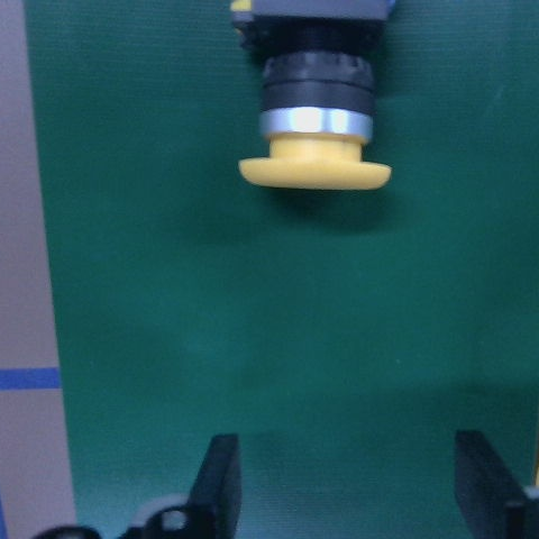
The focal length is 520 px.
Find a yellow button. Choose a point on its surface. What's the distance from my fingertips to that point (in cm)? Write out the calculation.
Where the fingertips would meet: pixel (346, 457), depth ≈ 16.0 cm
Yellow button: pixel (317, 171), depth ≈ 12.9 cm
Forward = object depth - fingertip depth = 12.9 - 16.0 = -3.1 cm
Right of the fingertips ≈ -0.9 cm
Down from the fingertips ≈ -8.2 cm
Distance = √(forward² + right² + down²) = √((-3.1)² + (-0.9)² + (-8.2)²) = 8.8 cm
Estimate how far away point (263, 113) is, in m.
0.136
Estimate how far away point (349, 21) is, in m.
0.125
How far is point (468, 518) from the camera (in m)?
0.141
